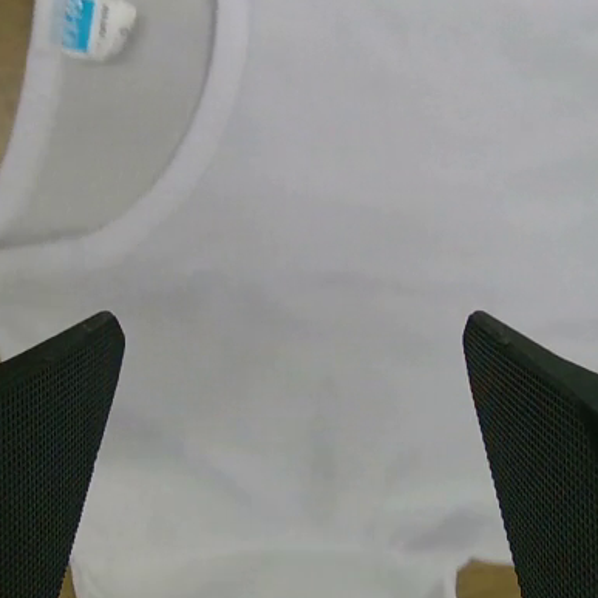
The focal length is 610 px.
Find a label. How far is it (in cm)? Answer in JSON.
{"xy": [96, 20], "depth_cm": 24.1}
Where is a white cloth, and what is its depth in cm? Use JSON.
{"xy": [507, 96], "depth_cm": 28.7}
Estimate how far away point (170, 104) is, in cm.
25.1
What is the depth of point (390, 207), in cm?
27.7
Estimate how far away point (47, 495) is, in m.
0.11
